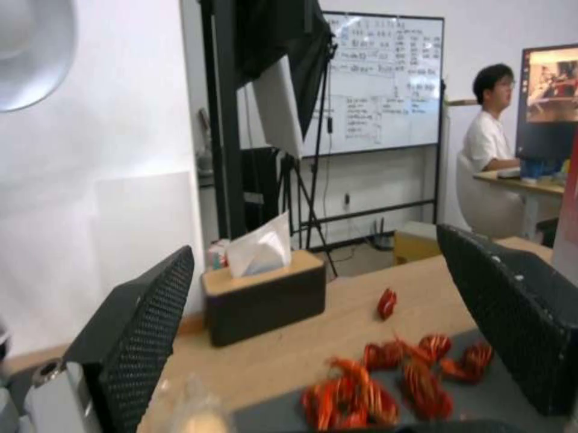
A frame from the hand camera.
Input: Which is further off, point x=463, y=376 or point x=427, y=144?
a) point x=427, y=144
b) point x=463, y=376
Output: a
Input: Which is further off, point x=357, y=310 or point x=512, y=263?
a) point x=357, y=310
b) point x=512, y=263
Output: a
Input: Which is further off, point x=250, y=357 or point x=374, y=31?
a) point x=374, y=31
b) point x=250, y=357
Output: a
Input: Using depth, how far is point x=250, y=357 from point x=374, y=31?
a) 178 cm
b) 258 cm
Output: b
